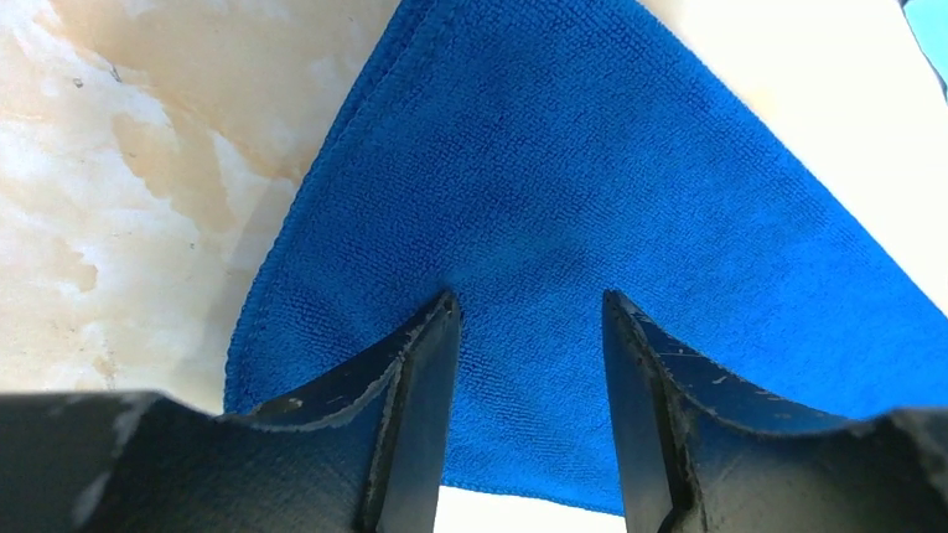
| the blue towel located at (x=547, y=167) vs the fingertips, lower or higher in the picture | higher |
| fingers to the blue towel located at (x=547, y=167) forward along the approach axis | 25 millimetres |
